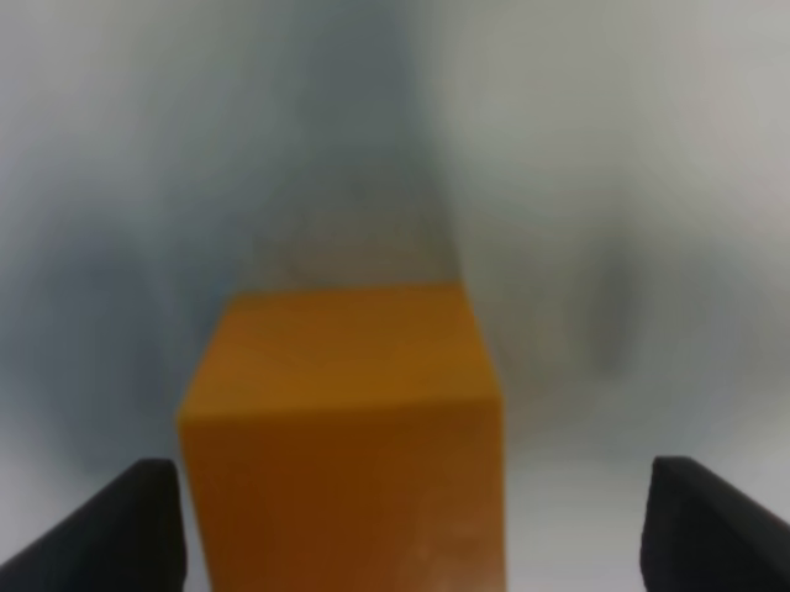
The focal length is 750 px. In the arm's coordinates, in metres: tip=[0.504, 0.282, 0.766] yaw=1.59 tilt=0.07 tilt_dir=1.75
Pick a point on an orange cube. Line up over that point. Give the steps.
Orange cube: pixel (347, 432)
Spot straight below the gripper: (422, 482)
Gap right in the picture ≈ -0.012 m
Gap up in the picture ≈ 0.020 m
Picture right, in the arm's axes = (cos(yaw), sin(yaw)) = (cos(1.59), sin(1.59)) = (-0.019, 1.000)
Picture up, in the arm's axes = (-sin(yaw), cos(yaw)) = (-1.000, -0.019)
Move = gap right · picture right + gap up · picture up = -0.012 · (-0.019, 1.000) + 0.020 · (-1.000, -0.019) = (-0.020, -0.012) m
New position = tip + move = (0.504, 0.282) + (-0.020, -0.012) = (0.484, 0.270) m
Distance to move = √((-0.020)² + (-0.012)²) = 0.023 m
Lined up before moving (within 0.02 m)? 0.023 ≥ 0.02, so no
